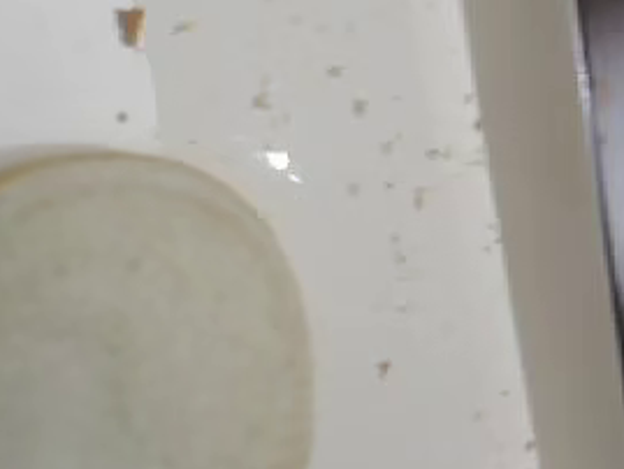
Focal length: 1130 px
**Question:** Okay, the surface at (272, 235) versus the surface at (555, 354): which one's closer to the camera?
**Answer:** The surface at (272, 235).

**Question:** Give me the depth of the tray at (537, 356). No need to be exact.
**Answer:** 11 inches.

**Question:** How far would I have to move to get from the surface at (502, 305) to the surface at (272, 235) in a straight line? No need to be exact.
**Answer:** 3 inches.

**Question:** For this image, determine the depth of the surface at (502, 305). No need to be exact.
**Answer:** 11 inches.

